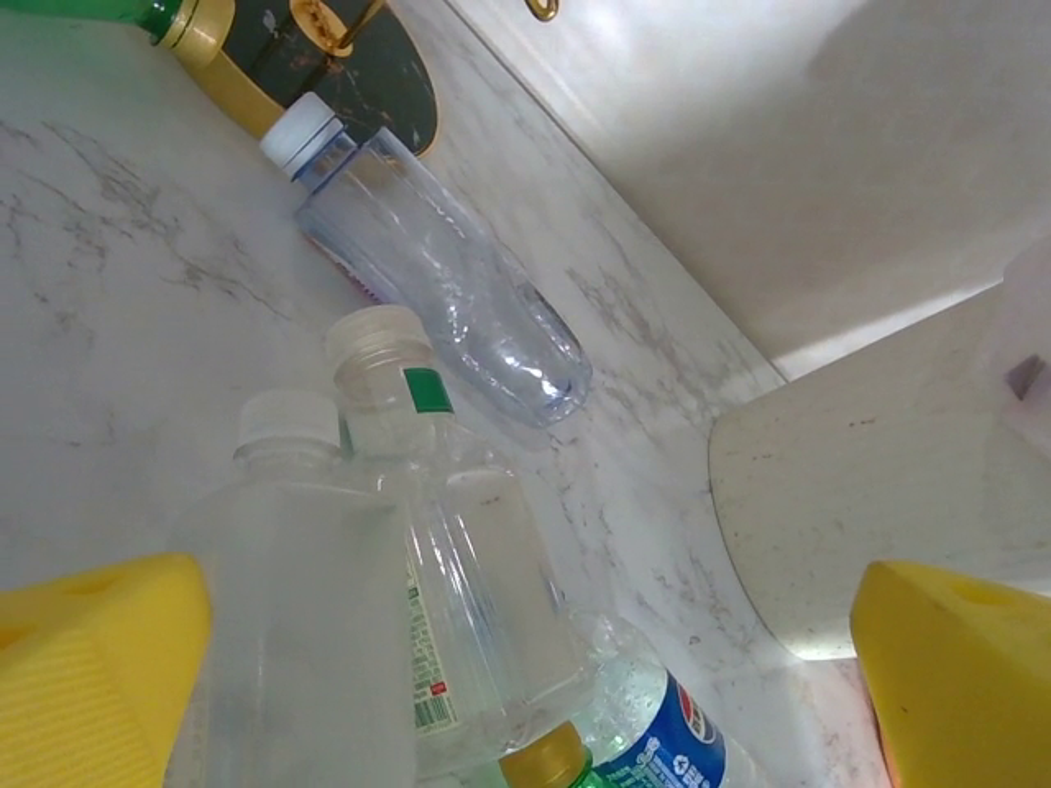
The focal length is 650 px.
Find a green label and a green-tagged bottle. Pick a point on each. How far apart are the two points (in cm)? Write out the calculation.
Green label: at (424, 381), depth: about 24.3 cm
Green-tagged bottle: at (191, 28), depth: about 22.8 cm
Gap across the image: about 15.1 cm
Depth gap = 24.3 - 22.8 = 1.5 cm
Total distance = sqrt(gap across the image^2 + depth gap^2) = sqrt(15.1^2 + 1.5^2) = 15.2 cm
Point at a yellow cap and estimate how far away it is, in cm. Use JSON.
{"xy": [552, 762], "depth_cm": 22.0}
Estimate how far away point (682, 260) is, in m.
0.68
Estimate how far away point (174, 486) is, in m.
0.20
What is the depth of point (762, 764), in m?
0.41
